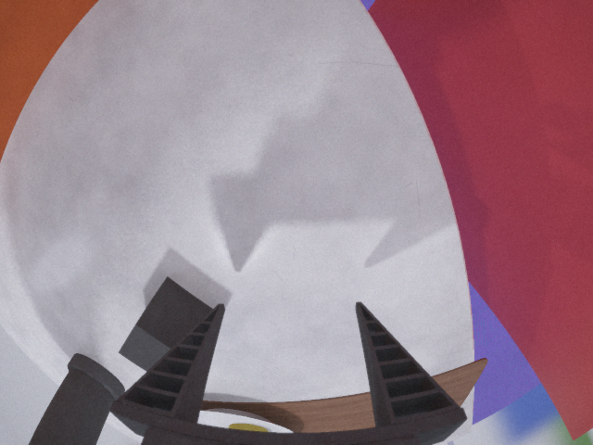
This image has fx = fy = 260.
Between the spot at pixel <553, 336> and the cube at <163, 324>, the one closer to the camera is the cube at <163, 324>.
From where the picture was taken, the spot at pixel <292, 140> is about 4.9 inches away.
Measured from the camera, the spot at pixel <172, 175> is 5.2 inches away.
The spot at pixel <486, 318> sits deeper in the scene than the spot at pixel <442, 375>, by 44.9 inches.
The scene depth at the spot at pixel <354, 142> is 4.9 inches.
Along the camera's viewing axis, the spot at pixel <362, 62> is 4.2 inches out.
